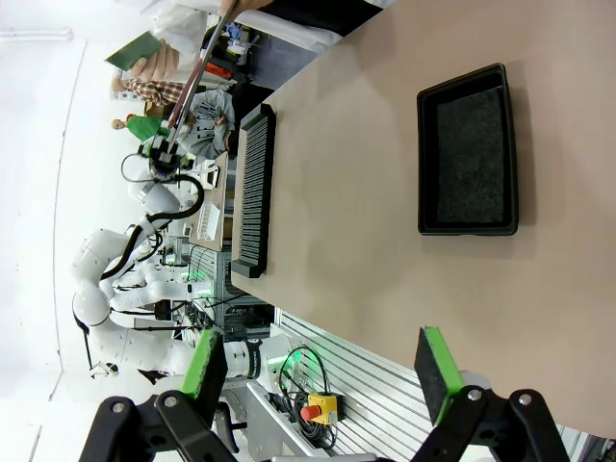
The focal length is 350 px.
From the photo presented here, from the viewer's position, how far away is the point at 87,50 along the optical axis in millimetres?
4034

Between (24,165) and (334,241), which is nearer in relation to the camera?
(334,241)

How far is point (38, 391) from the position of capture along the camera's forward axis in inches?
134.17

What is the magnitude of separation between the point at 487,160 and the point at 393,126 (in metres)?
0.193

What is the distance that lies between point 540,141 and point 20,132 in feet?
19.040

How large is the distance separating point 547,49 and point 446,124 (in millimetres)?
166

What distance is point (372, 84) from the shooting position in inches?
21.71

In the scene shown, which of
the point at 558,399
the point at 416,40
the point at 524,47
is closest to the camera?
the point at 558,399

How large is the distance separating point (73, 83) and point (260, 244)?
5.221 metres

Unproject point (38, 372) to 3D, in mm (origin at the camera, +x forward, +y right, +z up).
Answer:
(3789, -4155, -2057)

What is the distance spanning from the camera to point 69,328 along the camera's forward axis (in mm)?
4186

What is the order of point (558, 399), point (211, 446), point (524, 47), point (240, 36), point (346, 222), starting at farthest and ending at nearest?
point (240, 36) > point (346, 222) > point (524, 47) > point (558, 399) > point (211, 446)

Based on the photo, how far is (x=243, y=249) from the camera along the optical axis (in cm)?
101.7

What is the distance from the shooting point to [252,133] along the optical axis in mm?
1017

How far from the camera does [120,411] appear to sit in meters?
0.089

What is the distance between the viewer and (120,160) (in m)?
4.543

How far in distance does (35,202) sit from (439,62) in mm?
5400

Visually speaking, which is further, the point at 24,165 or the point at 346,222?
the point at 24,165

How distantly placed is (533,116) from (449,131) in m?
0.116

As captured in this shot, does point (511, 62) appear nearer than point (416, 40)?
Yes

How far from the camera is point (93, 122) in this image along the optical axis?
13.918ft

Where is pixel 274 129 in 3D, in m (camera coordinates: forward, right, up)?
(0.922, -0.100, 0.300)

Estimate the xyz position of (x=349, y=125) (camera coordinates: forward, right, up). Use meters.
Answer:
(0.611, 0.072, 0.206)
